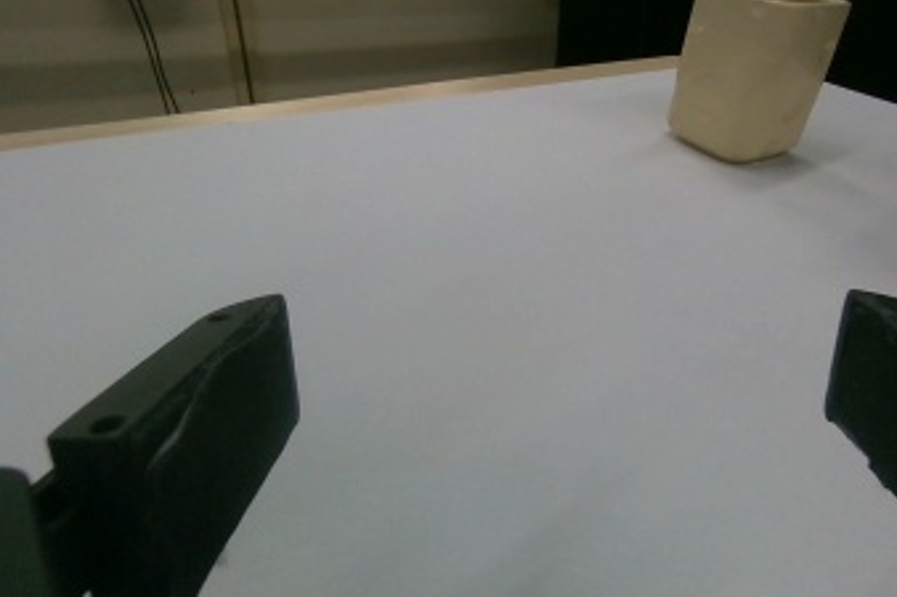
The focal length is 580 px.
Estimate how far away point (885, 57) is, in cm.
95.4
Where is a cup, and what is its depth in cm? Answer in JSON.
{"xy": [762, 27], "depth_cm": 36.1}
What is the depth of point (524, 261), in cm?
28.8
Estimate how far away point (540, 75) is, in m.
0.642
